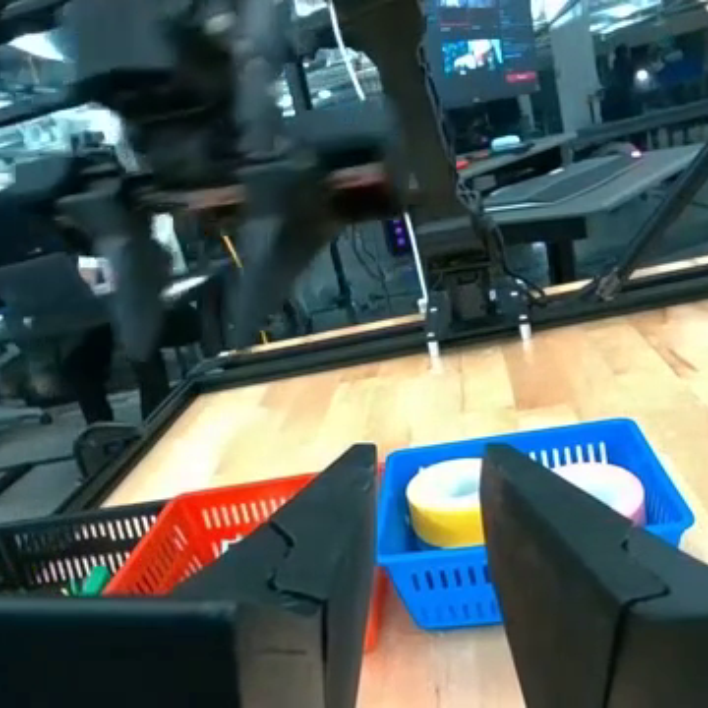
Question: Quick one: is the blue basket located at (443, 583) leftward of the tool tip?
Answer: no

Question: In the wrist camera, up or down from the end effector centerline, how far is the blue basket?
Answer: down by 15.7cm

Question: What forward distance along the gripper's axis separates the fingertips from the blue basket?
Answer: 16.3cm

